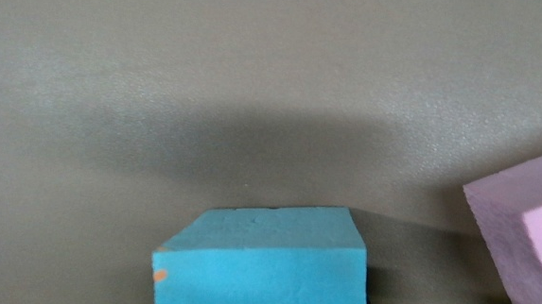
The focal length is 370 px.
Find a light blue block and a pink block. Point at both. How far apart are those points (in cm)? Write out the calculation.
Light blue block: at (260, 288), depth ≈ 10.4 cm
Pink block: at (535, 210), depth ≈ 9.3 cm
Offset in the image plane ≈ 7.5 cm
Depth offset = 10.4 - 9.3 = 1.1 cm
Distance = √(offset in the image plane² + depth offset²) = √(7.5² + 1.1²) = 7.6 cm
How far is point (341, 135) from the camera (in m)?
0.157
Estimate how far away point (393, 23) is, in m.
0.152
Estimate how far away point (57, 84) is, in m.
0.178
